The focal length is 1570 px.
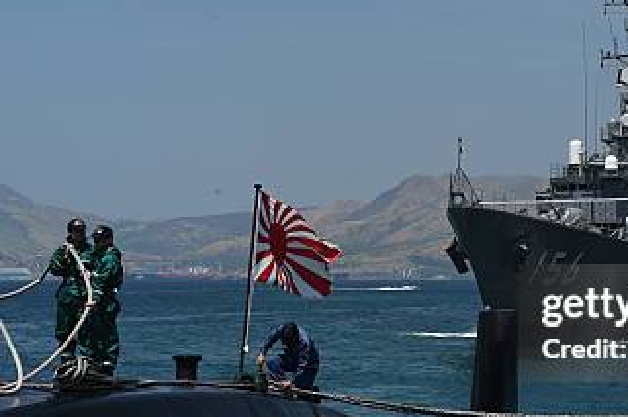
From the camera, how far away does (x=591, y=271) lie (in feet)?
227

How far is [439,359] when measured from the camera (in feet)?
234

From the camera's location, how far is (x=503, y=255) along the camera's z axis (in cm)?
7119

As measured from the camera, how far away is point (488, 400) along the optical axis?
23.9m

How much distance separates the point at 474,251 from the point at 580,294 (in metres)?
5.48

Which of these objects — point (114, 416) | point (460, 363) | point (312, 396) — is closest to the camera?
point (114, 416)

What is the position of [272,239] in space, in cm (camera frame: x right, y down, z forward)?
(-42, 33, 1636)

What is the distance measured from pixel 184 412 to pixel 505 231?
197 feet

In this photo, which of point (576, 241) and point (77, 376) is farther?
point (576, 241)

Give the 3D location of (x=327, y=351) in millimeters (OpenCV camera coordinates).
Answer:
(665, 6862, 75497)

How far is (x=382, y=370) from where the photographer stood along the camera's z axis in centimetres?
6284

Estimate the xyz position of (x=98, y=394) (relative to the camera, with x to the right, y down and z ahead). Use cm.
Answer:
(-159, 138, 1175)

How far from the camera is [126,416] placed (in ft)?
36.1

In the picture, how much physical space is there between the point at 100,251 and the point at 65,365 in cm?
472

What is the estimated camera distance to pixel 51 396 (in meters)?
11.6

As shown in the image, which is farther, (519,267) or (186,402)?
(519,267)

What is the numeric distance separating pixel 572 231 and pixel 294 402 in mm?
55902

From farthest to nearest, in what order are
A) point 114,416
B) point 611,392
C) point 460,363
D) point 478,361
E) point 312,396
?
point 460,363 > point 611,392 > point 478,361 > point 312,396 > point 114,416

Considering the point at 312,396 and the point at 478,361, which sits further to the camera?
the point at 478,361

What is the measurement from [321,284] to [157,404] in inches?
206

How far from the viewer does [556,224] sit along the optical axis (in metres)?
69.7

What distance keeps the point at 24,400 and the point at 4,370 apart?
42.5 metres

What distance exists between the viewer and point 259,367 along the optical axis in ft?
51.9
